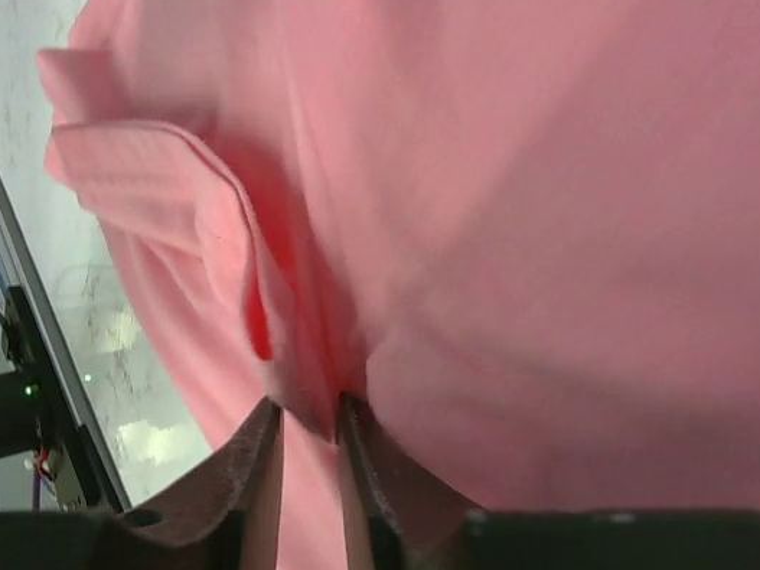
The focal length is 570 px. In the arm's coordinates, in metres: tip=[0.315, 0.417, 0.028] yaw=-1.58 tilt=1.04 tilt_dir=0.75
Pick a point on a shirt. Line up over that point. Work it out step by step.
Shirt: pixel (551, 243)
Going straight down, the gripper lands at: (316, 407)
Error right in the picture: about 0.060 m
Error up in the picture: about 0.045 m
Picture right, in the arm's axes = (cos(yaw), sin(yaw)) = (cos(-1.58), sin(-1.58)) = (-0.009, -1.000)
Picture up, in the arm's axes = (-sin(yaw), cos(yaw)) = (1.000, -0.009)
Move = error right * picture right + error up * picture up = 0.060 * (-0.009, -1.000) + 0.045 * (1.000, -0.009) = (0.044, -0.060) m
Target = tip + move = (0.315, 0.417) + (0.044, -0.060) = (0.359, 0.357) m
Distance to move = sqrt(0.044^2 + (-0.060)^2) = 0.074 m
Lined up before the move (within 0.02 m)? 0.074 >= 0.02, so no
